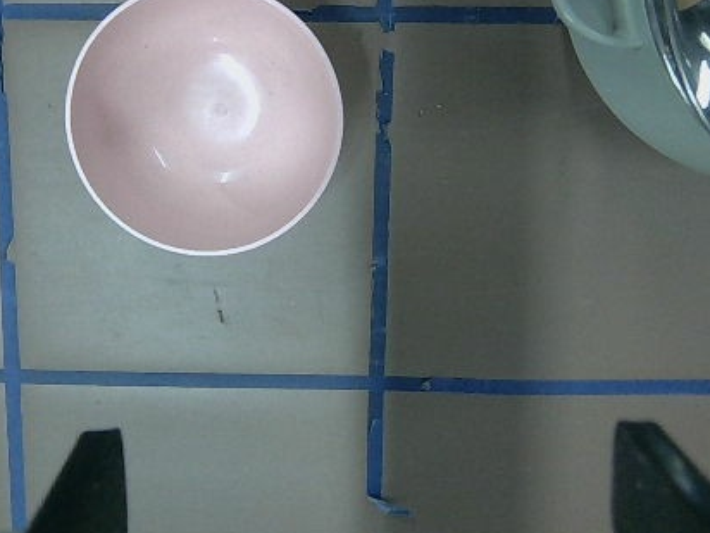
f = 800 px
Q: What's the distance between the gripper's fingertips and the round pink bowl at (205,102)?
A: 35 centimeters in a straight line.
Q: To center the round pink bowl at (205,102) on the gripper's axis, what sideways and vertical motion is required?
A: Shift 7 centimeters to the left and 6 centimeters up.
